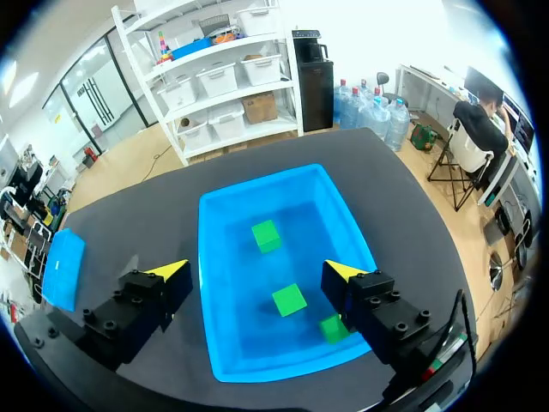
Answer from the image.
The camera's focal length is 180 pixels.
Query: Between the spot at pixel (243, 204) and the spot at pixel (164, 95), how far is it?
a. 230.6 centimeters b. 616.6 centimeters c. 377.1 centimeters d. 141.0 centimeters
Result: d. 141.0 centimeters
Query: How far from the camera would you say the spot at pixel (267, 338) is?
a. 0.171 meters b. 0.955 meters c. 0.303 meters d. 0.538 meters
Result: a. 0.171 meters
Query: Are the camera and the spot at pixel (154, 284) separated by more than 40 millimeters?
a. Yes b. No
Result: a. Yes
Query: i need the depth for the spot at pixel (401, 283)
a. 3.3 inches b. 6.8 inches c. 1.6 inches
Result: b. 6.8 inches
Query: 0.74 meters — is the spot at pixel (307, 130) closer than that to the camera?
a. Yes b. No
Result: b. No
